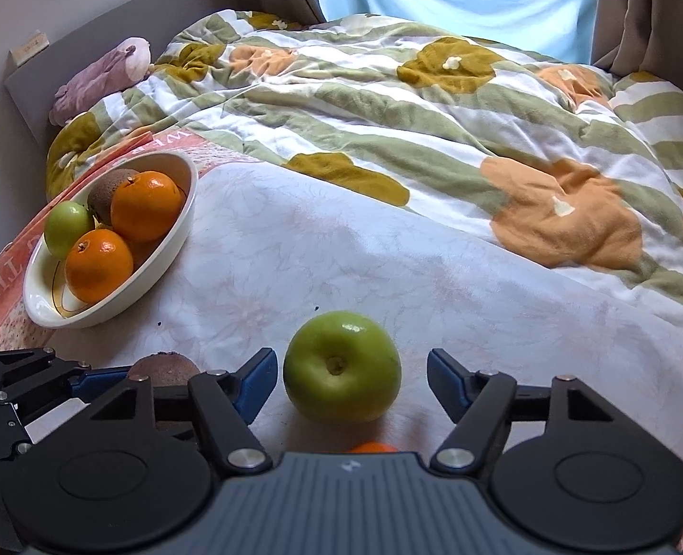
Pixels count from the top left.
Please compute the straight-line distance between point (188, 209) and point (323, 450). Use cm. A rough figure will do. 18 cm.
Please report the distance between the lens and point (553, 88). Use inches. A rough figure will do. 23 in.
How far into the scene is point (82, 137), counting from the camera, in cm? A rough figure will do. 81 cm.
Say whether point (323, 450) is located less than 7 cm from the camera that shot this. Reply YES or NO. NO.
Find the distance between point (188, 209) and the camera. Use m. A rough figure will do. 0.24 m.
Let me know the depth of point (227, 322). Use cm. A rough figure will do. 22 cm.
